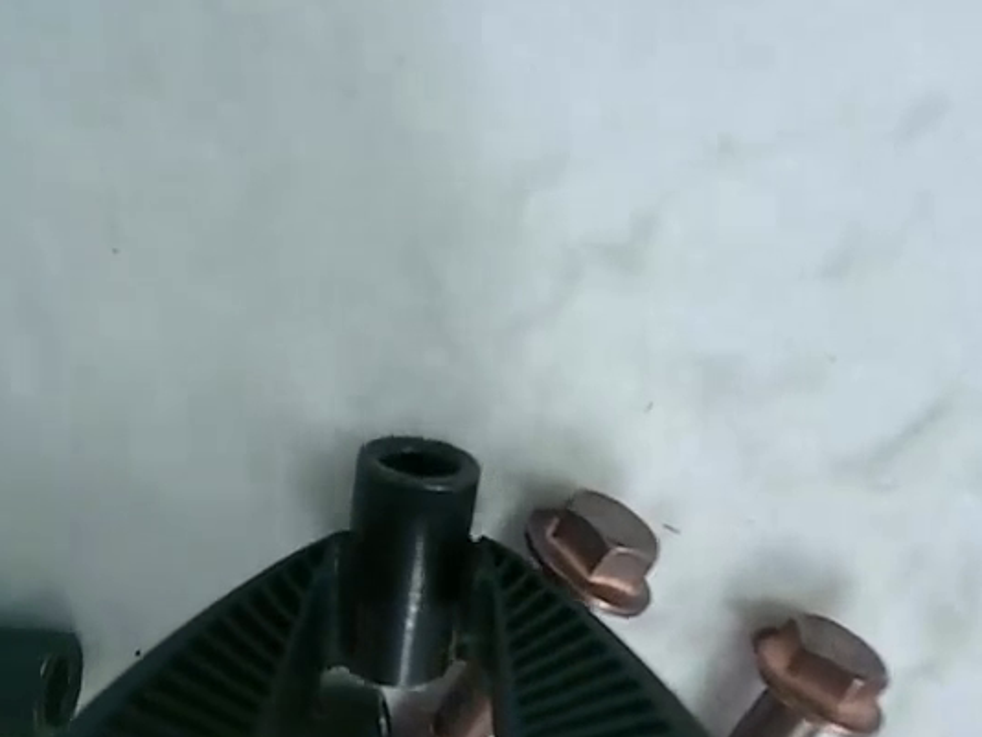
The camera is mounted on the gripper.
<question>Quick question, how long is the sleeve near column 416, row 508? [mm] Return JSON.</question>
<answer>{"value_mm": 36}</answer>
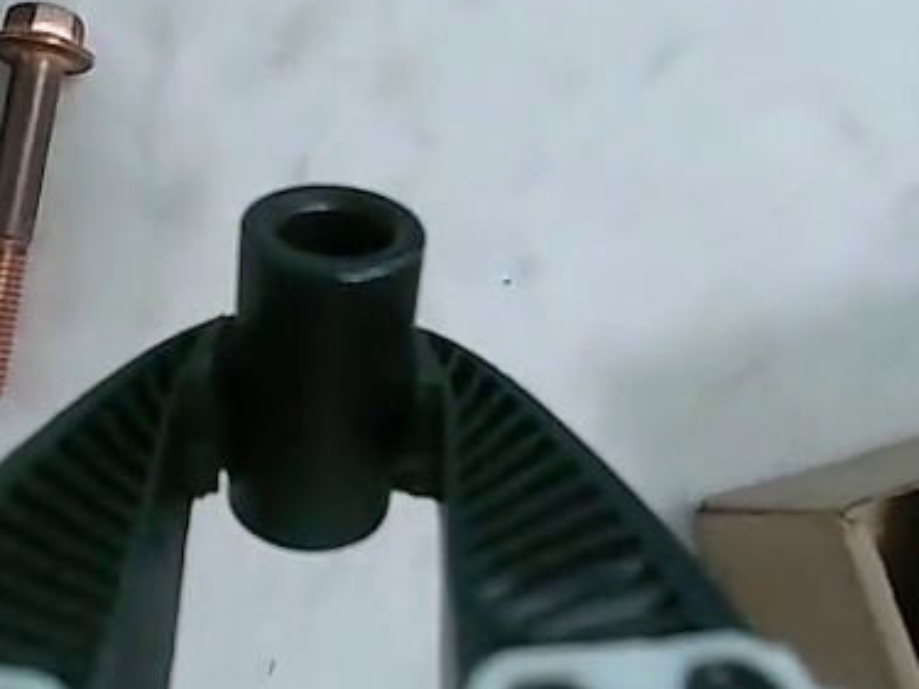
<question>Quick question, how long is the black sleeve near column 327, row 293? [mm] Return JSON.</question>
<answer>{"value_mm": 42}</answer>
